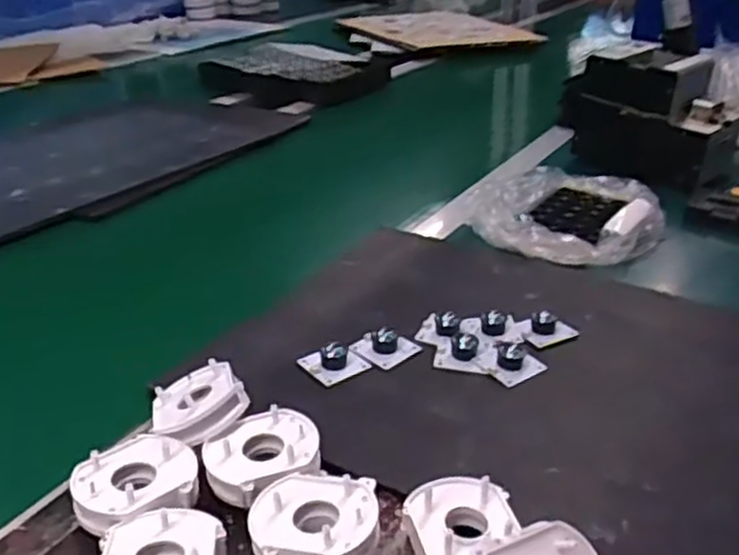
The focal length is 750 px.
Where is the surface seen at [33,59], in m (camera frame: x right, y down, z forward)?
(-0.694, -0.450, 1.550)

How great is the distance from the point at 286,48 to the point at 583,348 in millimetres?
1056

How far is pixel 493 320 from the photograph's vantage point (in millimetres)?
639

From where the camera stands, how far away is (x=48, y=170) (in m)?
0.993

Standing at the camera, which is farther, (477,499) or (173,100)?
(173,100)

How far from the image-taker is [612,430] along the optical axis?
1.736ft

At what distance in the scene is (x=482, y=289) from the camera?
0.703m

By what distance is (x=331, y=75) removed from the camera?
56.58 inches

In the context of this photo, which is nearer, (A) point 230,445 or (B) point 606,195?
(A) point 230,445

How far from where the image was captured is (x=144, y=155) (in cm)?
107.6

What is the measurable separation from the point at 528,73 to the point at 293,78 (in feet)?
3.958

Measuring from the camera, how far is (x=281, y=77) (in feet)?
4.728

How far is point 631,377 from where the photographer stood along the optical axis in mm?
589

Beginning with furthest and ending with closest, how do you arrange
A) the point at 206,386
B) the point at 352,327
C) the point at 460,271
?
the point at 460,271 → the point at 352,327 → the point at 206,386

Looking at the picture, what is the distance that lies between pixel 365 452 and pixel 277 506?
0.308ft

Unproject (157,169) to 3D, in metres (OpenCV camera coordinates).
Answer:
(-0.286, -0.145, 1.012)

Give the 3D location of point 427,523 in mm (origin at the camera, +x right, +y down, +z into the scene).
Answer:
(33, 138, 421)

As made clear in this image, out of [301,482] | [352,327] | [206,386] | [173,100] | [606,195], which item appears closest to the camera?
[301,482]

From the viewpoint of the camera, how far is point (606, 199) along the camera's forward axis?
93.5 cm

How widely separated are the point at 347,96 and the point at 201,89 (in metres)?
0.281

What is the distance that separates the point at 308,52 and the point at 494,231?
2.687 feet

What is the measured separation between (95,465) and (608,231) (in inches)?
23.06
